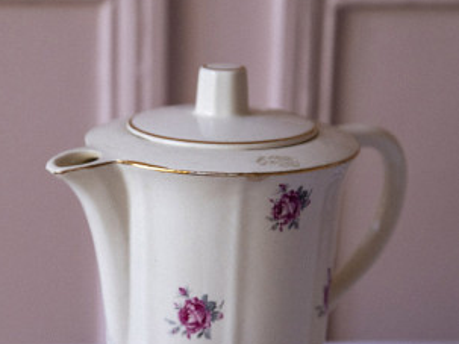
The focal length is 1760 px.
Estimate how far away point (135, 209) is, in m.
0.781
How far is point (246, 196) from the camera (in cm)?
75.3
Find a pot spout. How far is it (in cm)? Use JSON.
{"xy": [103, 228], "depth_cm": 79.2}
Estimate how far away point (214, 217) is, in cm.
75.9
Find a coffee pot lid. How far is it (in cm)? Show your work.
Pixel: (221, 117)
Opposite edges: (132, 117), (317, 125)
Apparent size = √((317 - 132)² + (125 - 117)²) = 185 px
True size ≈ 8.3 cm
Distance = focal length · true size / apparent size = 1760 · 8.3 / 185 = 79.0 cm
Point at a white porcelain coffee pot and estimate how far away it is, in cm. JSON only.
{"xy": [223, 256], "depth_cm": 76.7}
